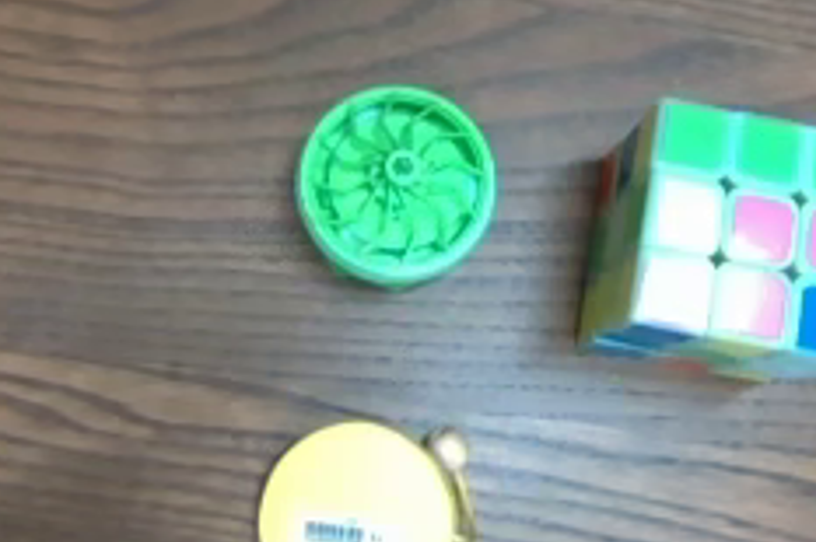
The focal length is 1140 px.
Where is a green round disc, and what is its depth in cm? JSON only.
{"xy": [397, 162], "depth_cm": 29.5}
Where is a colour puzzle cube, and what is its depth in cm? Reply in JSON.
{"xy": [723, 291], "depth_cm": 26.5}
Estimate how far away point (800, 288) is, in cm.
26.8
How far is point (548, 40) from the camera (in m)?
0.330
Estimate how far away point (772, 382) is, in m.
0.321
